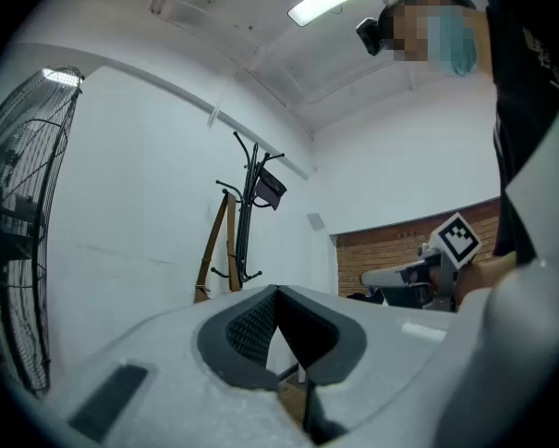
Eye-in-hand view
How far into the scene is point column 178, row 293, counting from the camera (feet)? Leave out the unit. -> 1.9
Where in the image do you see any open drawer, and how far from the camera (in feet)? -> not visible
